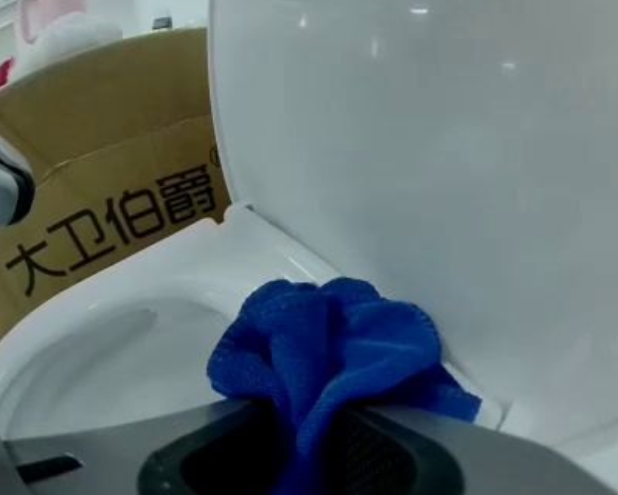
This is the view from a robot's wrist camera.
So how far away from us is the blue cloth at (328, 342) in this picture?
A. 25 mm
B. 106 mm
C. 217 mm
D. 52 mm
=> B
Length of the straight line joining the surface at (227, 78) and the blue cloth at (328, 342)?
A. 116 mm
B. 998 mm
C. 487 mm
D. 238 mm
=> D
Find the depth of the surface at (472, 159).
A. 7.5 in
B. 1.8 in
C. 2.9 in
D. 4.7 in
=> C
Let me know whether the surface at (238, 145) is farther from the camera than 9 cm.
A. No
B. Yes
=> B
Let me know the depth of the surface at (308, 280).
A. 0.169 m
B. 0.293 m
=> A
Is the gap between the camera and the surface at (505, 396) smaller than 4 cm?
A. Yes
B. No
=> B
